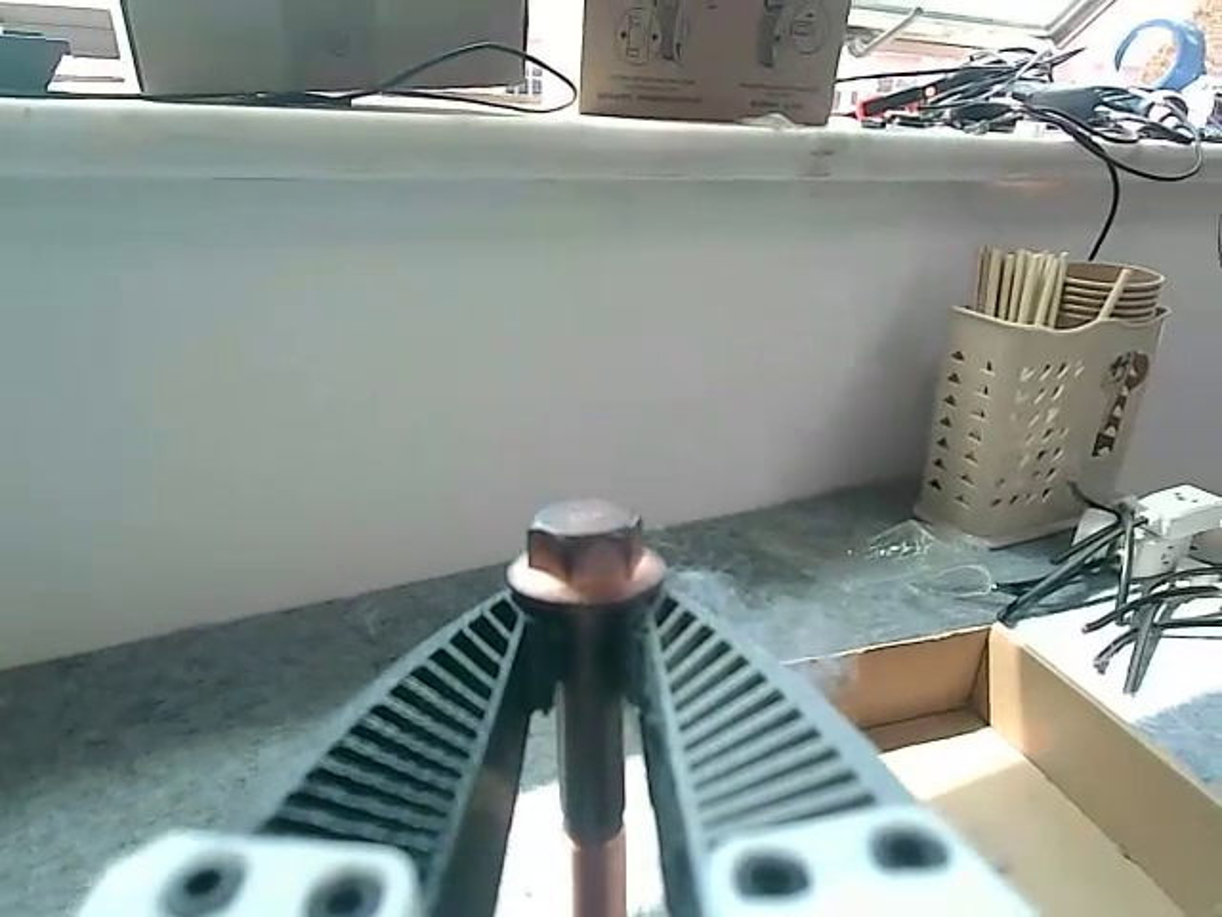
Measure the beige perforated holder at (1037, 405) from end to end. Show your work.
Real size ≈ 15.8 cm
Edges: (1013, 543), (1057, 328)
Size in pixels = √((1057 - 1013)² + (543 - 328)²) = 219 px
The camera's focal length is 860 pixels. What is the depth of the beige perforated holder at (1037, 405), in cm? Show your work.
Depth = focal length × real size / size in pixels = 860 × 15.8 / 219 = 62.0 cm
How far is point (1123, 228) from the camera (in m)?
0.702
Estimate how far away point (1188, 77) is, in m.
0.819
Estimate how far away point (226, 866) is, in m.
0.073
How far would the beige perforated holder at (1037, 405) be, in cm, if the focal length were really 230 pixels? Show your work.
Depth = focal length × real size / size in pixels = 230 × 15.8 / 219 = 16.6 cm
